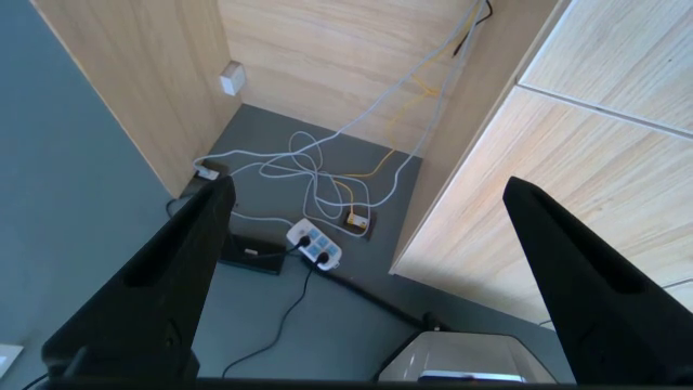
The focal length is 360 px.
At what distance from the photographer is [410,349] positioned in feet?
2.610

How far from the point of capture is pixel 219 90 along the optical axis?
1.110m

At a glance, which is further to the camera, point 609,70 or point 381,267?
point 381,267

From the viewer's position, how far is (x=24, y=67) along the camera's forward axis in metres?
1.372

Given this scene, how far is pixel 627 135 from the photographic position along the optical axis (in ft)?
1.379

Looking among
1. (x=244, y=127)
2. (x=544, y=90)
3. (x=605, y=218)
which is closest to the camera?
(x=544, y=90)

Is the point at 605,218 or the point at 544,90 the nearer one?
the point at 544,90

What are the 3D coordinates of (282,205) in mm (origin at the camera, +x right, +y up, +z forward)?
(-199, -23, 1107)

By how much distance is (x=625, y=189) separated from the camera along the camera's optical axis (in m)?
0.491

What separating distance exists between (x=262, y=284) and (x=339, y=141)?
0.535 meters

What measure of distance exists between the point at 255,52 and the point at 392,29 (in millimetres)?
431

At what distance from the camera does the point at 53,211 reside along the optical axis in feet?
3.370

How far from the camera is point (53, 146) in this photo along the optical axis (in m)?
1.129

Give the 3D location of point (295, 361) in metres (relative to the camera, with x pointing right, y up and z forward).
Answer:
(-0.132, -0.417, 0.912)

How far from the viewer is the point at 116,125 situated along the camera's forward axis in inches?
47.15

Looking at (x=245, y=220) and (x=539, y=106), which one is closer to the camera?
(x=539, y=106)

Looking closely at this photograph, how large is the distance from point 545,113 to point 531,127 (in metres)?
0.027

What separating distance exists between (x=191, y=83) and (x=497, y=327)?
3.547 feet

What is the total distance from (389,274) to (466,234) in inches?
15.08

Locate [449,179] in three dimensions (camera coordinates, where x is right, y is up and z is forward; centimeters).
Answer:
(17.0, 3.0, 59.3)

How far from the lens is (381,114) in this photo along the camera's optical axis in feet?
3.682

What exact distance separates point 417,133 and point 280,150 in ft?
1.468

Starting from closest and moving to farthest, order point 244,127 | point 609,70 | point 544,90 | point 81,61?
1. point 609,70
2. point 544,90
3. point 81,61
4. point 244,127
